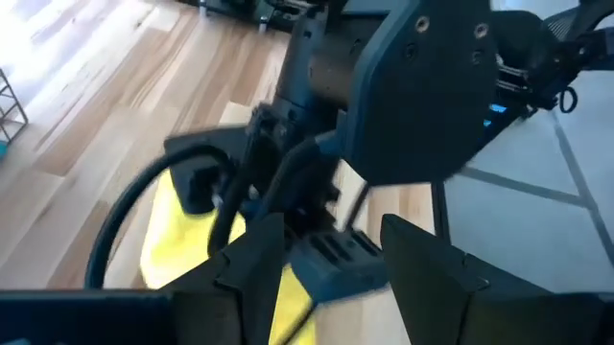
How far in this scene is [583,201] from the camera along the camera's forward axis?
169.4 cm

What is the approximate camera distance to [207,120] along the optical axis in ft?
1.386

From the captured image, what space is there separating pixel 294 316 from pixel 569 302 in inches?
11.30

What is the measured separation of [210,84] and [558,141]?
7.460 feet

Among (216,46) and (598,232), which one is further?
(598,232)

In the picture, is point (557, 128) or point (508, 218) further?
point (557, 128)

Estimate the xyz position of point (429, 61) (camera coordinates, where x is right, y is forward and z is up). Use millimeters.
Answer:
(46, 117, 43)

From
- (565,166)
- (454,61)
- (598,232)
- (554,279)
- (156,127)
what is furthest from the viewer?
(565,166)

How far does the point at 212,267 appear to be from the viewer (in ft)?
0.217

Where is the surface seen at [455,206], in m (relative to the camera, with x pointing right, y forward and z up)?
(0.704, 1.491, -0.152)

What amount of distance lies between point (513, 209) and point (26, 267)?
181.6 centimetres

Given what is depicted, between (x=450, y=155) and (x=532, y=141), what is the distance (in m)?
2.196

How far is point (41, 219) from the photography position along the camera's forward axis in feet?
1.023

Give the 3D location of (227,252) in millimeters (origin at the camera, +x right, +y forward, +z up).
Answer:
(-19, 74, -18)

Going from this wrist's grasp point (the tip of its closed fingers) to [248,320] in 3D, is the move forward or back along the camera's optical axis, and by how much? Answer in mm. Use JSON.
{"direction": "back", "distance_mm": 46}

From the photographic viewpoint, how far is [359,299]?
0.338 meters

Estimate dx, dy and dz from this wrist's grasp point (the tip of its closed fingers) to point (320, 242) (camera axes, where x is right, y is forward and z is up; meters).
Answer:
(-0.004, 0.058, -0.018)

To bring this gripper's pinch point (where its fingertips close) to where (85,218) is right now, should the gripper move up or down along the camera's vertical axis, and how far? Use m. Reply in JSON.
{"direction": "down", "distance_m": 0.027}

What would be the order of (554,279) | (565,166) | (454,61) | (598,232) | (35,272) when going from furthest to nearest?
1. (565,166)
2. (598,232)
3. (554,279)
4. (35,272)
5. (454,61)

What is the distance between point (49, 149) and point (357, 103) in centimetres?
39.4

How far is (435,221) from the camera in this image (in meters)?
0.412

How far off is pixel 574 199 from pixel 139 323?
7.276 feet

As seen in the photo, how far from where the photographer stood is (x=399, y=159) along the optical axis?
0.426 ft

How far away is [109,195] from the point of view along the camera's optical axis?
0.340 metres

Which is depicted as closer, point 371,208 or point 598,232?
point 371,208

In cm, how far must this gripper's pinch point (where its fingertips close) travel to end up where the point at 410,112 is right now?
5.5

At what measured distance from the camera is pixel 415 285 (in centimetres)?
8.0
